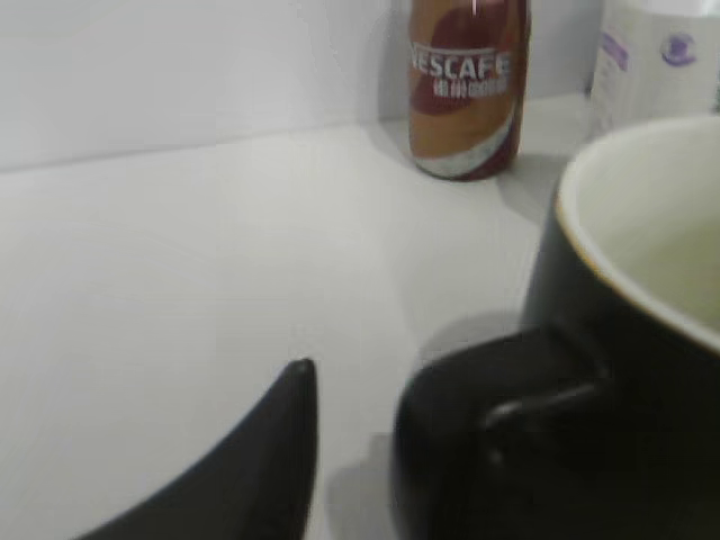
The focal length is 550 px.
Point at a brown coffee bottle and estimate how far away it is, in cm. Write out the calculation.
Location: (468, 44)
Edges: (411, 90), (524, 90)
Size in the image = 524 - 411 = 113 px
Actual size ~ 5.4 cm
Distance = focal length * actual size / size in the image = 550 * 5.4 / 113 = 26.3 cm
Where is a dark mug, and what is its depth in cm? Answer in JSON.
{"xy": [570, 428], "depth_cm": 8.6}
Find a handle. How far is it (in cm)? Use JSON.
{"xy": [476, 444], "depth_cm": 8.3}
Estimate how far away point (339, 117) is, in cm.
34.3
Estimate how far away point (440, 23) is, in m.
0.24
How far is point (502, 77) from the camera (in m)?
0.25
